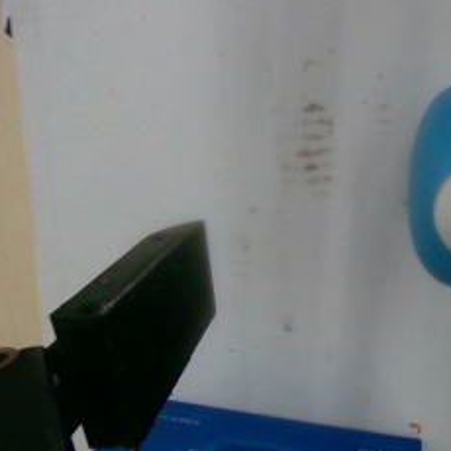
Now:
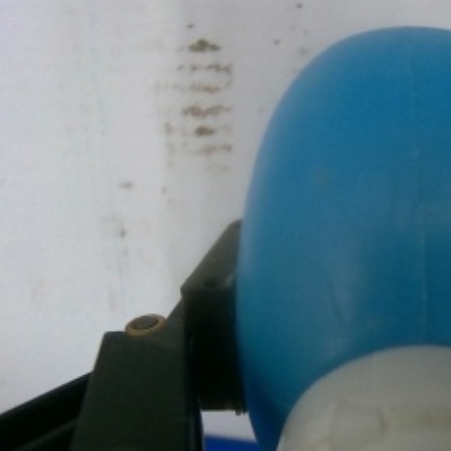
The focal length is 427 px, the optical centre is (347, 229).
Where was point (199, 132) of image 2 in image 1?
[307, 168]
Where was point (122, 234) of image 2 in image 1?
[246, 248]
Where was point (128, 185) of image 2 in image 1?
[253, 210]
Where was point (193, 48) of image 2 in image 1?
[305, 109]
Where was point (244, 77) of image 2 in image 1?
[341, 127]
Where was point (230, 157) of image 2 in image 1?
[330, 185]
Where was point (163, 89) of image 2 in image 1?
[283, 139]
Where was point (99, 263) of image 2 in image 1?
[226, 272]
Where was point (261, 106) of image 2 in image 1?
[353, 147]
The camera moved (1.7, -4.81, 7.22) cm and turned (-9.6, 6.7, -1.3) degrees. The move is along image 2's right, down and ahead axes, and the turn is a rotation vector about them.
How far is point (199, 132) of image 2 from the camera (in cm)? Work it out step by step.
Same point in image 1: (307, 168)
Lens distortion: small
With the camera's turn undone = (307, 168) rotated by (9.6, -6.7, 1.3) degrees = (255, 89)
Parallax in x = 255 - 199 = 56 px
Pixels from centre = 255 - 347 = -92 px
Depth = (focal length * move right - pixels from centre * move ahead) / parallax = (427 * 1.7 - (-92) * 7.22) / 56 = (725.9 - (-664.24)) / 56 = 1390.14 / 56 = 24.8 cm
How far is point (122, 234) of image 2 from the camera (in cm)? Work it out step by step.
Same point in image 1: (246, 248)
Lens distortion: small
With the camera's turn undone = (246, 248) rotated by (9.6, -6.7, 1.3) degrees = (191, 172)
Parallax in x = 191 - 122 = 69 px
Pixels from centre = 191 - 347 = -156 px
Depth = (focal length * move right - pixels from centre * move ahead) / parallax = (427 * 1.7 - (-156) * 7.22) / 69 = (725.9 - (-1126.32)) / 69 = 1852.22 / 69 = 26.8 cm
